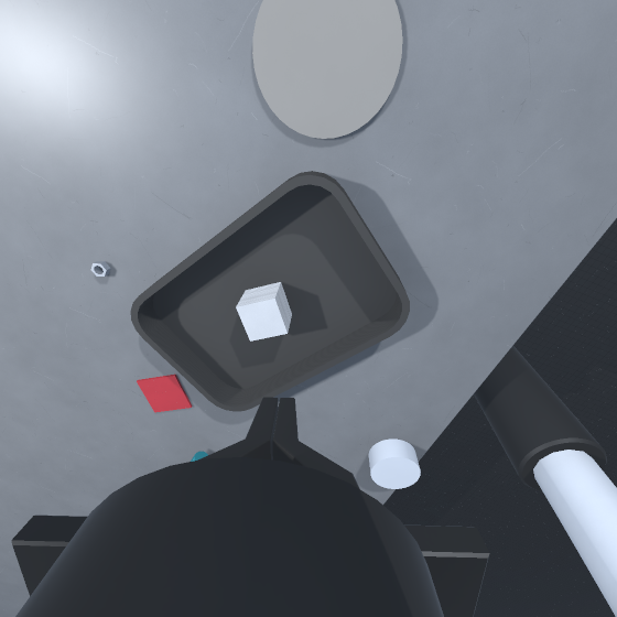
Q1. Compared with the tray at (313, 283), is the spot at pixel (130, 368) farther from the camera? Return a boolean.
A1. True

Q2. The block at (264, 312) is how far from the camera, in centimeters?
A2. Around 27.4 centimeters

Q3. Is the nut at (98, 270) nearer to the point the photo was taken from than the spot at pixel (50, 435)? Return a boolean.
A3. True

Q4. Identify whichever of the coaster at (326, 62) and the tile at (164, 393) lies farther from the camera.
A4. The tile

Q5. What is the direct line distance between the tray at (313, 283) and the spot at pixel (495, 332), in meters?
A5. Around 0.180 meters

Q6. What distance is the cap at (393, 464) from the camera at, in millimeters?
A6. Around 369 millimeters

